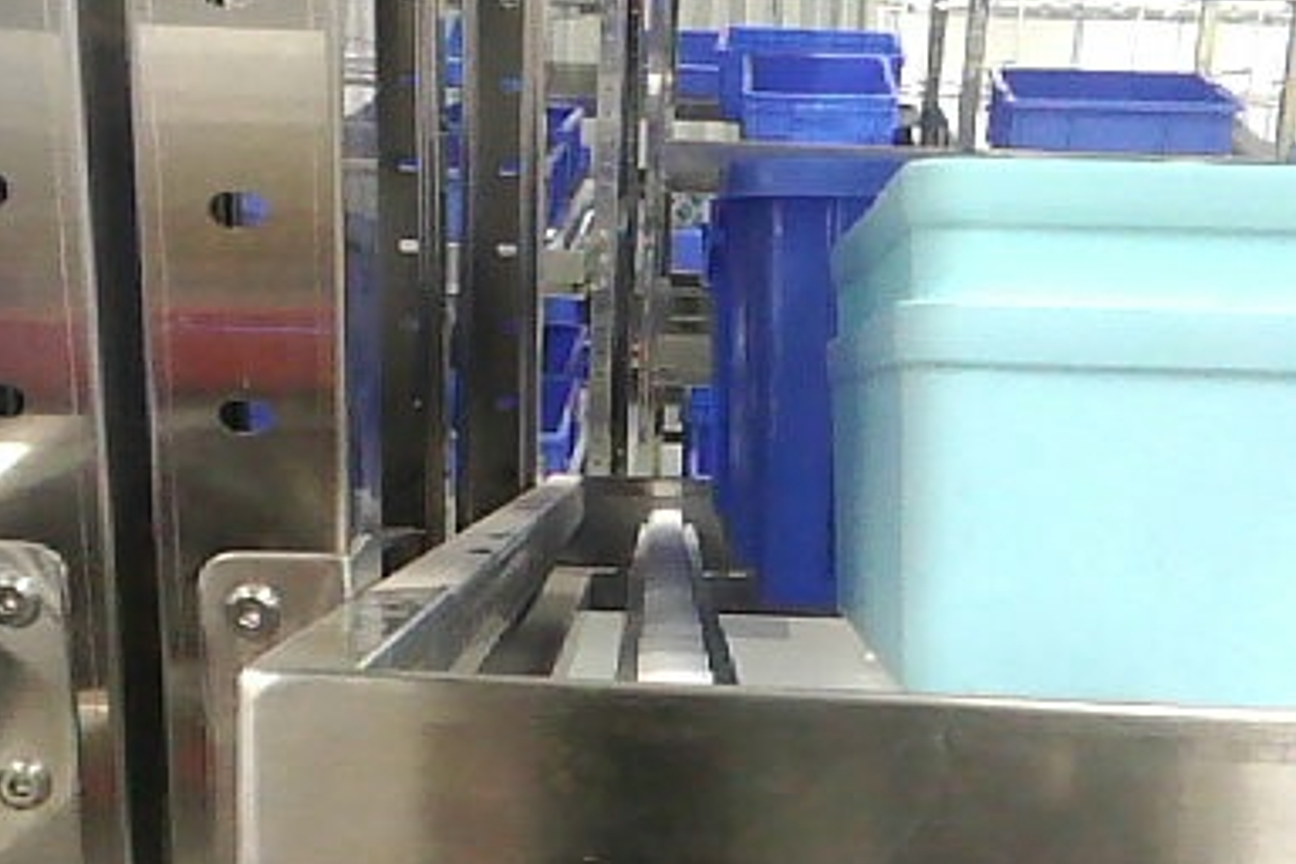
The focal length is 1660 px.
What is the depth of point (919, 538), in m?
0.406
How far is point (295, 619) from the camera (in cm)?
41.4
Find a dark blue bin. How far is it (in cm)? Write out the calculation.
Pixel: (784, 214)
Edge pixels: (750, 565), (810, 161)
Apparent size = √((810 − 750)² + (565 − 161)²) = 408 px
Real size ≈ 16.4 cm
Depth = focal length × real size ÷ apparent size = 1660 × 16.4 ÷ 408 = 66.7 cm
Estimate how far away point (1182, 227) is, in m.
0.383
